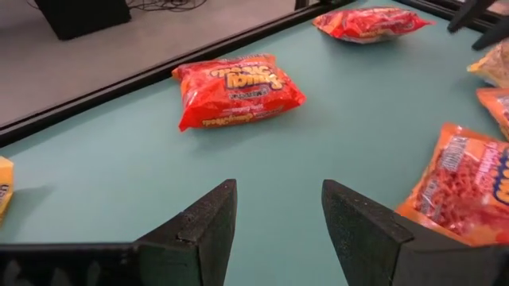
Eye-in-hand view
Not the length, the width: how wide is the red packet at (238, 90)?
138 mm

